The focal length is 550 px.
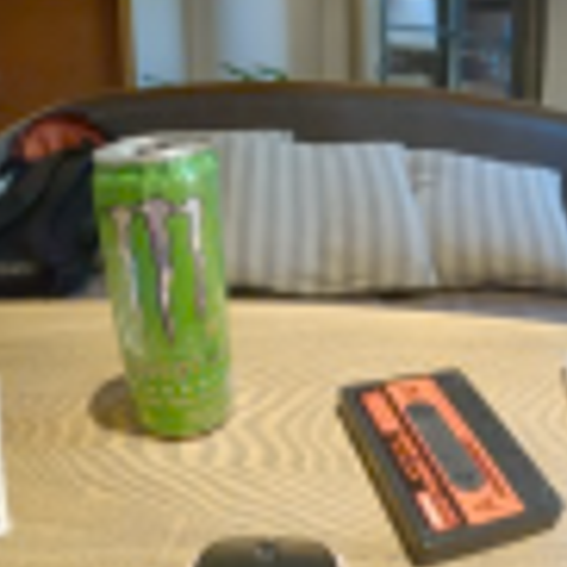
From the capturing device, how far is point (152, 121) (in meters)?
1.398

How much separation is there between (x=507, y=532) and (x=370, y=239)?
0.807 m

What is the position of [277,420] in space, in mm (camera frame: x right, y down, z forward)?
(-3, 75, 295)

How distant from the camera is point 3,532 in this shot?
0.710 ft

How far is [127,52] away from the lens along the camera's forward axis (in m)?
2.544

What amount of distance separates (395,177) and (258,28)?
69.82 inches

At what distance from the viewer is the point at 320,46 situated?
255.1cm

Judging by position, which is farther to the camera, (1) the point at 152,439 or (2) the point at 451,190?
(2) the point at 451,190

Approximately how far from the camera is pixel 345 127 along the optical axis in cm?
131.0

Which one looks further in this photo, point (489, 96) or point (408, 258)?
point (489, 96)

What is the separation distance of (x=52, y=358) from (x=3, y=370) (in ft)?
0.126

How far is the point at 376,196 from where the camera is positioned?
3.462 feet

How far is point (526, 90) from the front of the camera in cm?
238.3

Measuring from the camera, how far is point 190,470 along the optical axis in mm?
259

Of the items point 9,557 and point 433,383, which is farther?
point 433,383

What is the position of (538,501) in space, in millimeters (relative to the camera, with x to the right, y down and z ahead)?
(120, 95, 218)

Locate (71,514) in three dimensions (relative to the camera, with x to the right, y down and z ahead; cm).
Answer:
(-10.3, 10.6, 23.1)

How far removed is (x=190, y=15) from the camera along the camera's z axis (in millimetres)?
2509

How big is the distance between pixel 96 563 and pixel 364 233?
0.854 metres

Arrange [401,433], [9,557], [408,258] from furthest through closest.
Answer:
1. [408,258]
2. [401,433]
3. [9,557]

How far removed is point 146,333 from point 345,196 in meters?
0.840

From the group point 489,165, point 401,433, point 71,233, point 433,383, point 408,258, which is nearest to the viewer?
point 401,433

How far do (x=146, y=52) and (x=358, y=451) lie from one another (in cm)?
275.3
